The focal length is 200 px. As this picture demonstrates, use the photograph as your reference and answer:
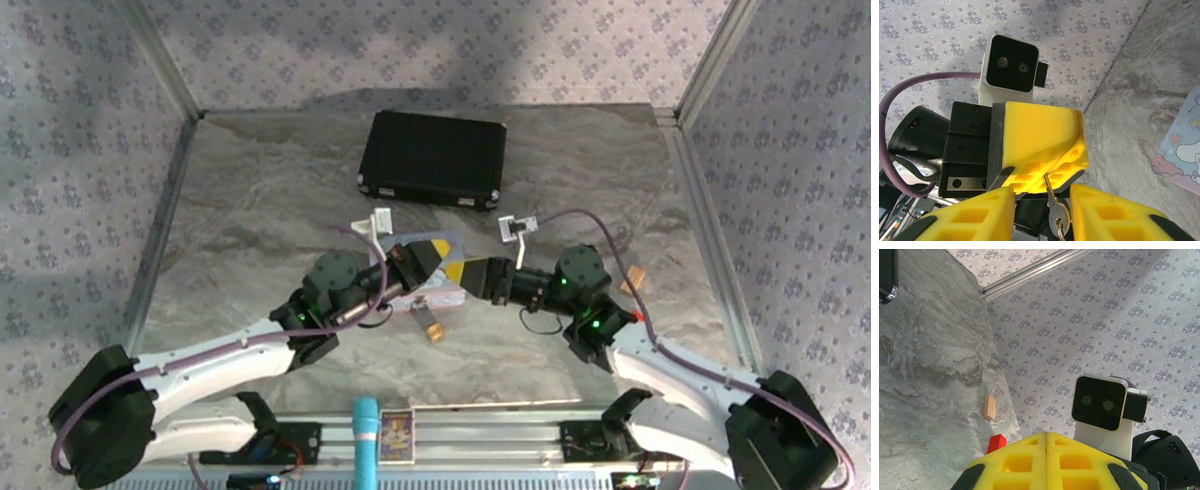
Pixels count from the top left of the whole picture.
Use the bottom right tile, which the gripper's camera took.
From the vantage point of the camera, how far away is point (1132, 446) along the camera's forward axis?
22.2 centimetres

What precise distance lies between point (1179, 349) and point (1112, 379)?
0.587 metres

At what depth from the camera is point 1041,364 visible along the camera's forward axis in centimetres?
73.9

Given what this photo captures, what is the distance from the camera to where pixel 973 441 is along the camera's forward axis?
16.39 inches

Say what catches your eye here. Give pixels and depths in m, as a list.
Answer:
- tan peg [989, 407]: 0.491 m

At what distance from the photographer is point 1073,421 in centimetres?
68.6

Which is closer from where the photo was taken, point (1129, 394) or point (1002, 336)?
point (1129, 394)

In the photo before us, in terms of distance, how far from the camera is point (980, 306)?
0.680 metres

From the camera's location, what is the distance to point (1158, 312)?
64.1cm

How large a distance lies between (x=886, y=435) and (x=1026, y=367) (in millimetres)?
524

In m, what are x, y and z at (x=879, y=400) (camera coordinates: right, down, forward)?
(-0.223, 0.042, 0.267)

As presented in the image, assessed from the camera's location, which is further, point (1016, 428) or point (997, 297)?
point (997, 297)

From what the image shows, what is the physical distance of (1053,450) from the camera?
0.072 m

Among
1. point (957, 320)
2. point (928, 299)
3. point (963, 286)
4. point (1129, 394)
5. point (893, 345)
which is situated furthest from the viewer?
point (963, 286)

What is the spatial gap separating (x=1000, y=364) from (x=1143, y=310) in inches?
20.26

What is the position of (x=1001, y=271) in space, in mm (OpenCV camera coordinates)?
(-155, -375, 749)

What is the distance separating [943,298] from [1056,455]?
534 millimetres

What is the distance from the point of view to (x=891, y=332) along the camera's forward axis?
31.8 centimetres
